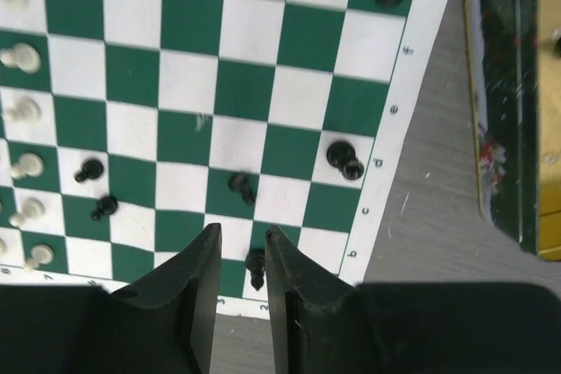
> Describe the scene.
A green and white checkered board with black and white chess pieces lies on a grey surface, seen from above. Part of an open container with a gold-coloured inside is at the right. Two dark gripper fingers reach in from the bottom, near one of the black pieces.
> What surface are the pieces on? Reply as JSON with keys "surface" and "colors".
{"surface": "chessboard", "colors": ["green", "white"]}
> Ignoring left-right and up-down, how far ahead of the fingers along the gripper's axis is the gold tin at (559, 195)? Report lengths in metres. Use a full sentence.
The fingertips would draw level with the gold tin at (559, 195) after a forward move of 0.066 m.
> Sideways adjustment for the gold tin at (559, 195)? Report lengths in metres. Use a full sentence.
The horizontal offset in the image from the tool tip to the gold tin at (559, 195) is 0.223 m to the right.
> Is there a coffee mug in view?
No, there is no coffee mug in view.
